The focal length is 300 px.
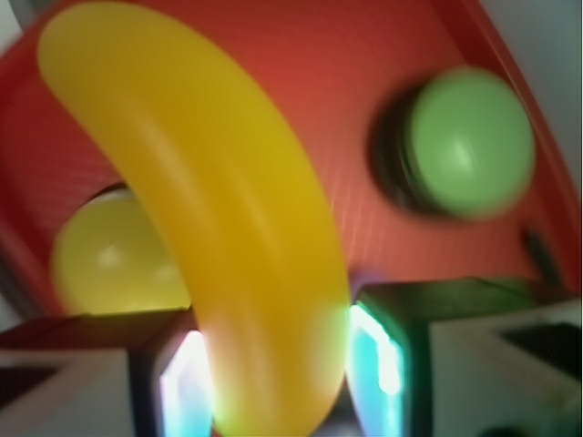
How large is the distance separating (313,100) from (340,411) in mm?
175

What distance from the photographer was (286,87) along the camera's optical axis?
0.538 ft

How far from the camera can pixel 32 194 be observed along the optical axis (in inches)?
6.32

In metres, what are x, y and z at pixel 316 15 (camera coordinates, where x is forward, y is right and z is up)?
(0.161, 0.022, 0.116)

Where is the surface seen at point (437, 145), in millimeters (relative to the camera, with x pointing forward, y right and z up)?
(141, 77, 37)

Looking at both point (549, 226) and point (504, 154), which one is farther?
point (549, 226)

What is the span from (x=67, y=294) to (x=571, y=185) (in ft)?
0.959

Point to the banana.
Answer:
(219,209)

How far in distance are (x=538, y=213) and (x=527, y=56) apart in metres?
0.100

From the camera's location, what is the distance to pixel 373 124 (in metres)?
0.169

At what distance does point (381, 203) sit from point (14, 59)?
0.717ft

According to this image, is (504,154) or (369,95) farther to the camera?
(369,95)

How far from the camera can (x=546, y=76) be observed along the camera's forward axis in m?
0.173

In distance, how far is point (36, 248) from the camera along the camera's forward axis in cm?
15.6

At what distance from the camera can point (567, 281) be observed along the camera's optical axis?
183mm

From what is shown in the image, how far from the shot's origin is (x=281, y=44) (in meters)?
0.161

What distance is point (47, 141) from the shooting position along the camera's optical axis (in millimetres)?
158

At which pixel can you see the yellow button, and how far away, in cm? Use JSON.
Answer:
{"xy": [110, 259], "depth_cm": 13.2}
